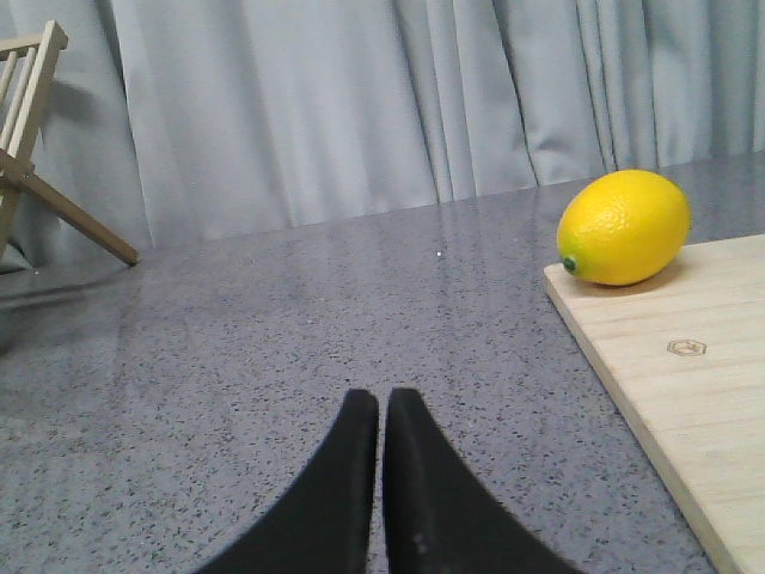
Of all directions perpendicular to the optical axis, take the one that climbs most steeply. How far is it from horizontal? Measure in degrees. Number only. 69
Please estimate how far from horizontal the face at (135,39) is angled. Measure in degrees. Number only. 89
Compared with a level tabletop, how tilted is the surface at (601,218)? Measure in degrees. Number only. 48
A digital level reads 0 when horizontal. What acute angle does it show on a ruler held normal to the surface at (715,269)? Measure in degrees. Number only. 89
